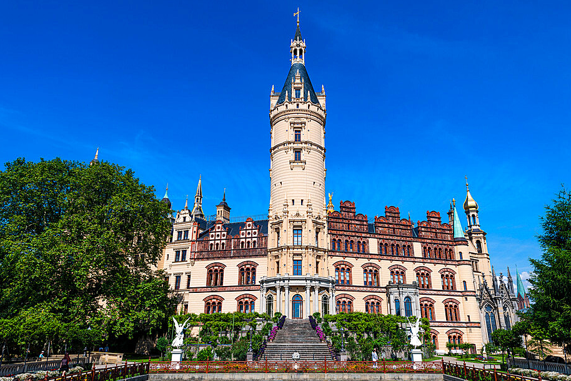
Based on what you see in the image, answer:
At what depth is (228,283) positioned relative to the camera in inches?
2013

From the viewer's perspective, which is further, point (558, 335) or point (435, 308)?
point (435, 308)

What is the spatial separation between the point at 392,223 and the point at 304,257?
550 inches

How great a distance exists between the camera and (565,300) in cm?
2813

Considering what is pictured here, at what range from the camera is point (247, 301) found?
4996cm

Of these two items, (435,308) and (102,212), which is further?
(435,308)

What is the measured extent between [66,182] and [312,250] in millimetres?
27772

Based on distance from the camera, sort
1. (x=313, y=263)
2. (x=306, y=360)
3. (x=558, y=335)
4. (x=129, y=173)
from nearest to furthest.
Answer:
(x=558, y=335), (x=306, y=360), (x=129, y=173), (x=313, y=263)

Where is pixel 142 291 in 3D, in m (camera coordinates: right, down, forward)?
(-12.42, 8.81, 34.30)

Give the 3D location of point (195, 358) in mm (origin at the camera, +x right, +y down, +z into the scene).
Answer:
(-7765, 14512, 34005)

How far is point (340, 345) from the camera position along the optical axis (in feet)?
111

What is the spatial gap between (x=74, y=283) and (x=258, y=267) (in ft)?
76.3

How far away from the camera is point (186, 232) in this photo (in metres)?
56.7

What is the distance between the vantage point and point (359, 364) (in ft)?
80.8

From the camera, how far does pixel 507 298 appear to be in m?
53.8

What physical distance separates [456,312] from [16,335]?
48.1m

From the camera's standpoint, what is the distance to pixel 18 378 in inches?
812

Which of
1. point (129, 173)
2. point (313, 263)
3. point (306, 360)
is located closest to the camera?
point (306, 360)

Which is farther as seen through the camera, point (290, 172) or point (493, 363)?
point (290, 172)

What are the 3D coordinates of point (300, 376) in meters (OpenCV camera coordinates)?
(0.91, 11.39, 23.94)

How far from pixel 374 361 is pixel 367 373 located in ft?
2.82

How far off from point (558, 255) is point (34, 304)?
1561 inches

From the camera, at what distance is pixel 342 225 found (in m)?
52.4
